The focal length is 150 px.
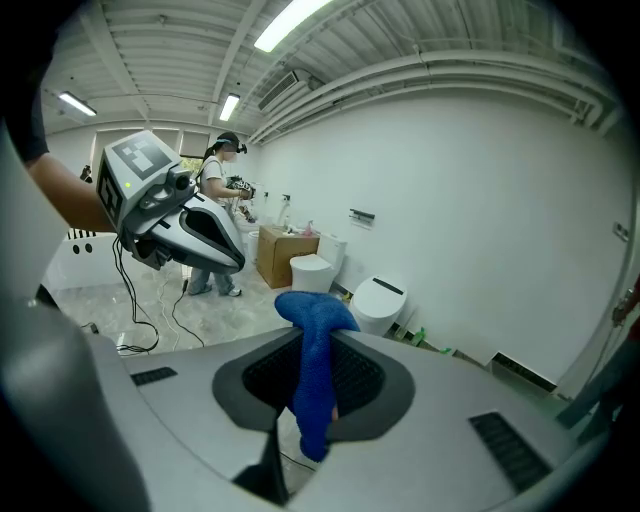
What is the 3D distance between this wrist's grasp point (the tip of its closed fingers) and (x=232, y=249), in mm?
120

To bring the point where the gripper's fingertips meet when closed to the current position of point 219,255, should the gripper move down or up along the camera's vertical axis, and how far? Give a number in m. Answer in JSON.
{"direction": "up", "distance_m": 0.054}

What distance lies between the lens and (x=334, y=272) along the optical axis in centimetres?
182.0

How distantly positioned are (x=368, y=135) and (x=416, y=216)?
3.862 feet

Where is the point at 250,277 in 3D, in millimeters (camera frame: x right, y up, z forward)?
(-932, -274, 1892)

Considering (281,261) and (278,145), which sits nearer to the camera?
(281,261)

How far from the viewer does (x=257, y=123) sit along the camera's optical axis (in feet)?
9.01

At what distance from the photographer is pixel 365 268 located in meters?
1.75

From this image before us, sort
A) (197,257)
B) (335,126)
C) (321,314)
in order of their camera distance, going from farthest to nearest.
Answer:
(335,126), (197,257), (321,314)

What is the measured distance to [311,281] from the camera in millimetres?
1649

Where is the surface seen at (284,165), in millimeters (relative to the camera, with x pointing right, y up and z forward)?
(-787, 1996, 2953)

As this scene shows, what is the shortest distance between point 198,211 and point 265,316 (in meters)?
1.42

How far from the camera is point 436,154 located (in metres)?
1.04

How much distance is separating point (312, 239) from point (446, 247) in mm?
1455

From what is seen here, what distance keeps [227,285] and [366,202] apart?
1.82 metres

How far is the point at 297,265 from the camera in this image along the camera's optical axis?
1586 mm

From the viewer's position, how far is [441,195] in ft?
3.56

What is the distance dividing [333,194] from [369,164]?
2.101 ft

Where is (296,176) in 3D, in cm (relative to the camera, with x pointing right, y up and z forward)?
(-45.8, 152.7, 264.7)

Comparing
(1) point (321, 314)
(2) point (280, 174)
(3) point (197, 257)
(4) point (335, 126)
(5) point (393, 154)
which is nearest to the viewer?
(1) point (321, 314)

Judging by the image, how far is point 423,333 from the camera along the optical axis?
4.065ft

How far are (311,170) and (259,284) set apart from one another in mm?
1970

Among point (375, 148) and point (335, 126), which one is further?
point (335, 126)

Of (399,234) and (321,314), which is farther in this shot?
(399,234)

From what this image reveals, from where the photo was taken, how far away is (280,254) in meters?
1.68

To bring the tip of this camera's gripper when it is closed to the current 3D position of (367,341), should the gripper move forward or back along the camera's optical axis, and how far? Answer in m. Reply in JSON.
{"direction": "back", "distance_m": 0.024}

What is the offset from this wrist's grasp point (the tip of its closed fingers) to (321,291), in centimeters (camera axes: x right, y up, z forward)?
(1.8, -37.7, 173.7)
